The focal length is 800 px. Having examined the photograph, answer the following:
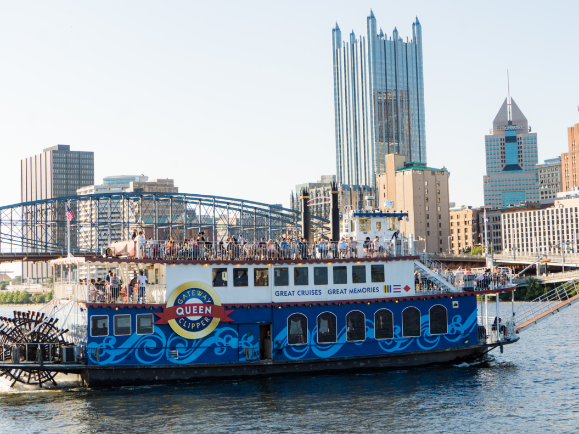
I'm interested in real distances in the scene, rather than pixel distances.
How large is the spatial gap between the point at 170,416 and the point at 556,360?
23.7 metres

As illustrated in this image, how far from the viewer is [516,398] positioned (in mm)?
32580

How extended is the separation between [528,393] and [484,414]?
4781 millimetres

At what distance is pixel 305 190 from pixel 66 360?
15.9 m

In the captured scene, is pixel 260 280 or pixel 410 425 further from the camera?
pixel 260 280

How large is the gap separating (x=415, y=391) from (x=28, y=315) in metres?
17.6

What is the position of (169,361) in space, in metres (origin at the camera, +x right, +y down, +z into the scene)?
(-4.96, 5.99, 33.49)

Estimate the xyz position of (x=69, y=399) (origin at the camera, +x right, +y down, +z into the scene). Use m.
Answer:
(-8.74, 7.28, 32.20)

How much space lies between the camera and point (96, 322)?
33.0 meters

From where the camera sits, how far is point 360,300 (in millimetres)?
36111

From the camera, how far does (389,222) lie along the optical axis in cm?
3971

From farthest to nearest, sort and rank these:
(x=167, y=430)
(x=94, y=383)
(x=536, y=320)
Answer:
(x=536, y=320)
(x=94, y=383)
(x=167, y=430)

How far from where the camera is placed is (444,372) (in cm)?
3708

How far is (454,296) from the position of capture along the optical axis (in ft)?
123

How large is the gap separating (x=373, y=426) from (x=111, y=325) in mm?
11884

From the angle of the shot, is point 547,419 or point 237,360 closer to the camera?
point 547,419

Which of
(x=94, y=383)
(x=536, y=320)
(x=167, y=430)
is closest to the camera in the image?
(x=167, y=430)

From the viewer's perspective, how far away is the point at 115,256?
115 ft

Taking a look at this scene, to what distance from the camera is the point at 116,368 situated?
33.0m

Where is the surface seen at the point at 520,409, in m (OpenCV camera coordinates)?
(8.84, 7.36, 30.68)

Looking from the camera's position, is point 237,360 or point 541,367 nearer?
point 237,360

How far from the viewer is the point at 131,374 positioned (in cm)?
3320

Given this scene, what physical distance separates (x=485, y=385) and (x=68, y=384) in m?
18.1
